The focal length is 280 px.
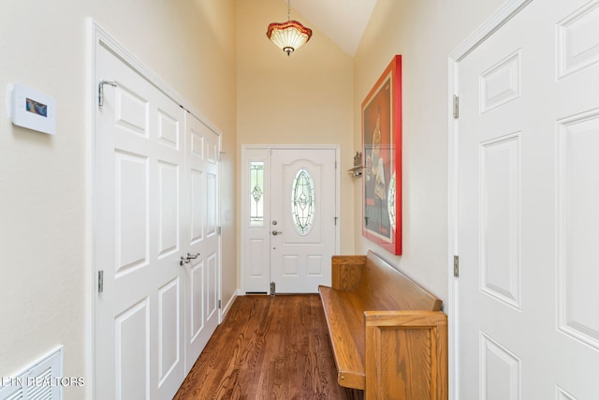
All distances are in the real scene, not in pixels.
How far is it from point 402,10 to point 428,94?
85 cm

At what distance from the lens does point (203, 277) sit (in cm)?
255

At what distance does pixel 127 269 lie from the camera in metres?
1.42

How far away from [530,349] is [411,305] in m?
0.78

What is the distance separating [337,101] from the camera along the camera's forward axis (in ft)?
13.3

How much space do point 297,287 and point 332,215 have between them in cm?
113

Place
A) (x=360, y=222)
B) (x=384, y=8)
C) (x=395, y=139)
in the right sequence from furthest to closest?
(x=360, y=222) → (x=384, y=8) → (x=395, y=139)

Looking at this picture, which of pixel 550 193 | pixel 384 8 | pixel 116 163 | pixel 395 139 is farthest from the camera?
pixel 384 8

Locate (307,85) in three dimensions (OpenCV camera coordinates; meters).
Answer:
(0.11, -1.63, 4.06)

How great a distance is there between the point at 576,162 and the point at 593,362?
531 millimetres

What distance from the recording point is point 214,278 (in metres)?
2.91

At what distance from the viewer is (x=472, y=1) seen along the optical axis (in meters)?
1.23

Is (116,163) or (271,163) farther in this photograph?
(271,163)

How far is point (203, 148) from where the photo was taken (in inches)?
100

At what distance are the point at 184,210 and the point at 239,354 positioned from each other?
136 centimetres

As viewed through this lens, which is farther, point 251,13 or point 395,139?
point 251,13

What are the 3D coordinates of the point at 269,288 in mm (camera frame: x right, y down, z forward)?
(-432, 1262, 4035)

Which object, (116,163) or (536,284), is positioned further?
(116,163)

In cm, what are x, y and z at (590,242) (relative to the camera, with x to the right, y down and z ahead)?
(78, 11, 77)

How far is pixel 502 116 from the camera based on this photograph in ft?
3.49

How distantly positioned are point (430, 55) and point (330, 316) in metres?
1.94

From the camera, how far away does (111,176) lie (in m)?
1.29

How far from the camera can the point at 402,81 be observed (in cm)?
205
